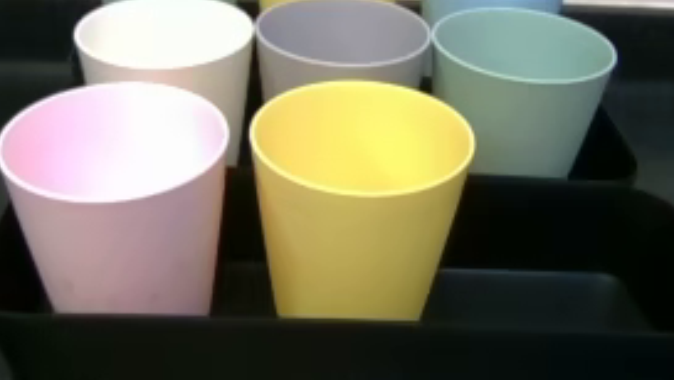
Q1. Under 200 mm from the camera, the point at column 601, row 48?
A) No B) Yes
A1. A)

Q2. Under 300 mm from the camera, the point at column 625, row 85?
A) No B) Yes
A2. A)

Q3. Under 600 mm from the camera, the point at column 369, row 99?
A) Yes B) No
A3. A)

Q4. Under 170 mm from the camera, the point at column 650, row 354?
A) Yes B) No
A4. B)

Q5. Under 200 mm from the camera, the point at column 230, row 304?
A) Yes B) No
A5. B)

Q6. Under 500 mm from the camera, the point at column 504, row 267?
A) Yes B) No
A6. A)

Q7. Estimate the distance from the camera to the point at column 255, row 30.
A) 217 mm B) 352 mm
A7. B)

